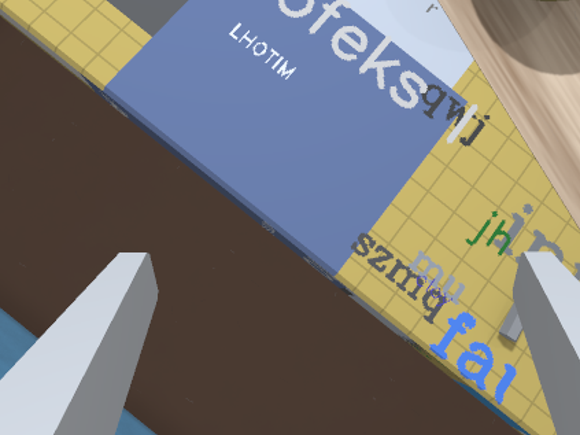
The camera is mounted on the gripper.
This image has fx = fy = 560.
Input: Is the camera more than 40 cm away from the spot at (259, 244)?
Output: Yes
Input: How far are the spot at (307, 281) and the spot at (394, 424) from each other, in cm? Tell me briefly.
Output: The distance is about 24.7 cm.
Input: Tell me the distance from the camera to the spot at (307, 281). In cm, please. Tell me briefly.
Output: 86.7 cm from the camera.
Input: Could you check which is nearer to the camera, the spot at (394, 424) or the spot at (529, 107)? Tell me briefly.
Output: The spot at (529, 107), it seems.
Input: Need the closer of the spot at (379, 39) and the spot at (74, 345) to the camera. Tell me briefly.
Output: That would be the spot at (74, 345).
